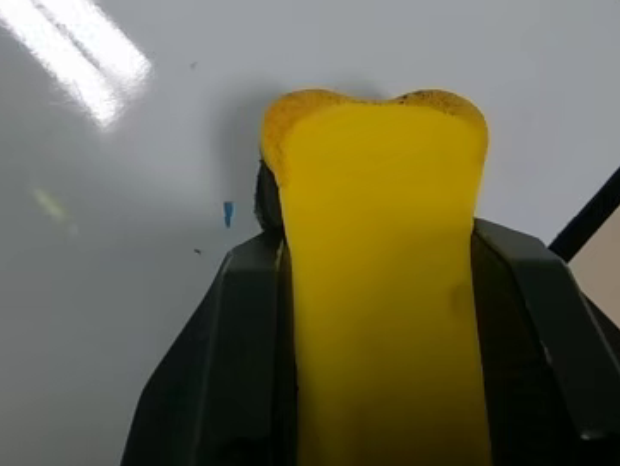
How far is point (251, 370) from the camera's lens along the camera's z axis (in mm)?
67

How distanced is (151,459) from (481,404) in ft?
0.142

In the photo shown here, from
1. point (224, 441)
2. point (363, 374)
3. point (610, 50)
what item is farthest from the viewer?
point (610, 50)

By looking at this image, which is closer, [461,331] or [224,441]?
[224,441]

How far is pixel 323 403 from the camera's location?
85 mm

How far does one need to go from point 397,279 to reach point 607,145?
0.059 m

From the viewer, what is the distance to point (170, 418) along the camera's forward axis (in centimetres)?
6.6

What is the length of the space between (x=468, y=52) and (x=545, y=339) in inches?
2.49

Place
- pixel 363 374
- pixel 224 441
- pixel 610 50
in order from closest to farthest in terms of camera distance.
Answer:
pixel 224 441
pixel 363 374
pixel 610 50

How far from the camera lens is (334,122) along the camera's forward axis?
93 millimetres

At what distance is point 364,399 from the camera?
3.39 inches

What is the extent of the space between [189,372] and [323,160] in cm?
3.5

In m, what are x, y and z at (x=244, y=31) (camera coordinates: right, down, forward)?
(-0.011, -0.033, 0.110)

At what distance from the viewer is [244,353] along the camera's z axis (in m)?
0.069

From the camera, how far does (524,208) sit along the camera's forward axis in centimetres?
11.7

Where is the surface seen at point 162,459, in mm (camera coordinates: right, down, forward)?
(-13, 21, 63)

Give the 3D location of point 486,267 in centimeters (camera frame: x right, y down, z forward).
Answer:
(2.2, 0.4, 8.6)

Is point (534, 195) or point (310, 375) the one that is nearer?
point (310, 375)

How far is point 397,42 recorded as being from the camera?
0.377ft

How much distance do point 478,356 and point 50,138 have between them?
69mm

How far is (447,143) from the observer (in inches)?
3.76

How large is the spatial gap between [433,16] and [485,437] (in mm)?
70
